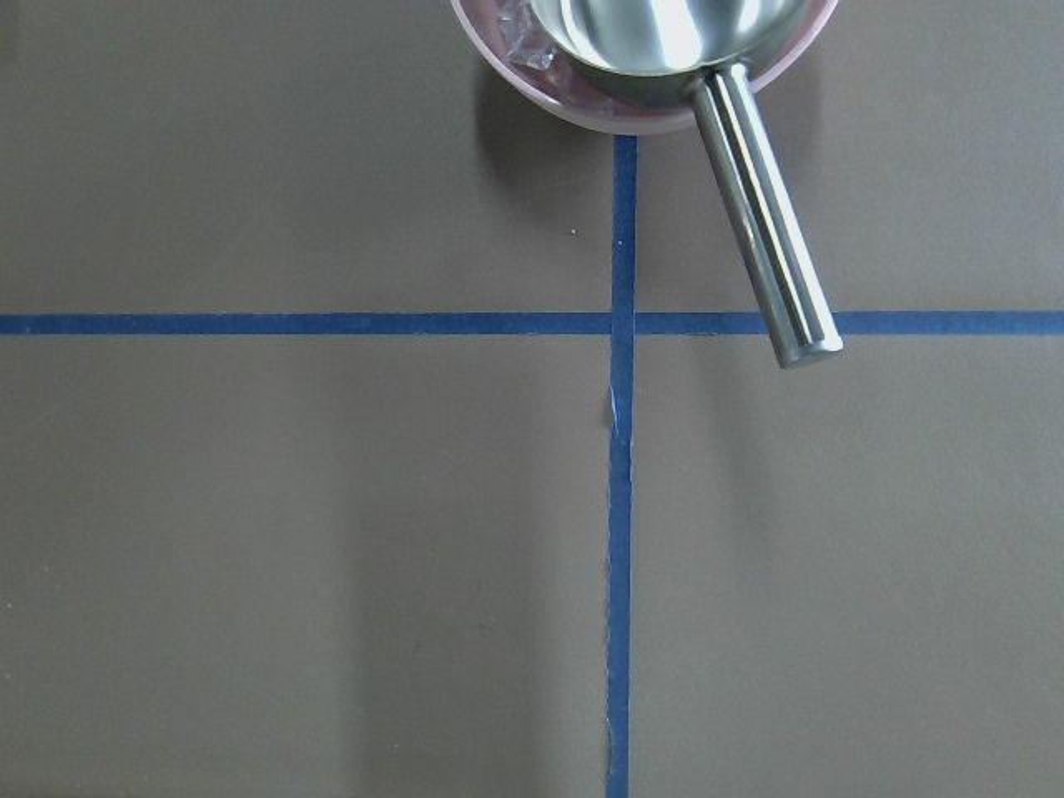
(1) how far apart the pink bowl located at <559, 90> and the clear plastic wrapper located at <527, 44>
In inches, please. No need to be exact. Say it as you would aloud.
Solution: One inch.
